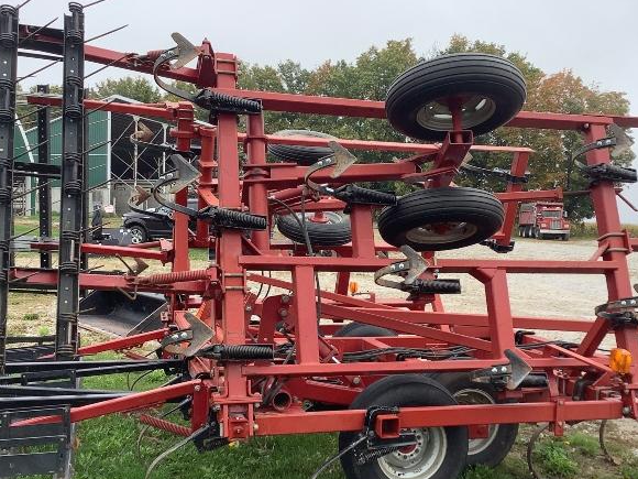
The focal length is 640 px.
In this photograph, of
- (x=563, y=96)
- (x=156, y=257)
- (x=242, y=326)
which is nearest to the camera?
(x=242, y=326)

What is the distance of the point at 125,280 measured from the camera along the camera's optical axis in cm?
565

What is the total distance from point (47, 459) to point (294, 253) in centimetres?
360

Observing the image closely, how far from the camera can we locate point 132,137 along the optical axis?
646 centimetres

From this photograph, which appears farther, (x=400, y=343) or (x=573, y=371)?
(x=400, y=343)

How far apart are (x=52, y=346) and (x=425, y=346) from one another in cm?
307

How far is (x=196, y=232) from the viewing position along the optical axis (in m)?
6.55

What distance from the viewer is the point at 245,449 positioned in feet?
14.7

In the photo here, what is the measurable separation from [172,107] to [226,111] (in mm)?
2083

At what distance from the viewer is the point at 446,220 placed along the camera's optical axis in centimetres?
384

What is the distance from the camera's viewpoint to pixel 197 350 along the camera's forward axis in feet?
11.0

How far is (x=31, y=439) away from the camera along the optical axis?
3119 mm

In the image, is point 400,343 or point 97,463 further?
point 400,343

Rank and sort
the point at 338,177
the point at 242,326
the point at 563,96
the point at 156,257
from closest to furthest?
the point at 242,326 → the point at 338,177 → the point at 156,257 → the point at 563,96

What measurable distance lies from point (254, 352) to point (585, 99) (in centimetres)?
4145

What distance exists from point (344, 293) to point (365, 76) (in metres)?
32.1

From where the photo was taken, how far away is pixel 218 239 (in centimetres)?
367

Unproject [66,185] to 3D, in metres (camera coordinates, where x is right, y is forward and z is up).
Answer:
(-1.66, 4.29, 0.35)

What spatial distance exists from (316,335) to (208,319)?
1.74m

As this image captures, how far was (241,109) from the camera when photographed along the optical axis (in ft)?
12.4

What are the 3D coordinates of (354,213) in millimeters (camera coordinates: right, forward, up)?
(223, 3995, 162)

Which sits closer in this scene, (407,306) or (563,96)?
(407,306)

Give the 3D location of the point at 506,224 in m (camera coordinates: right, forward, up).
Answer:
(1.84, 6.27, 0.15)
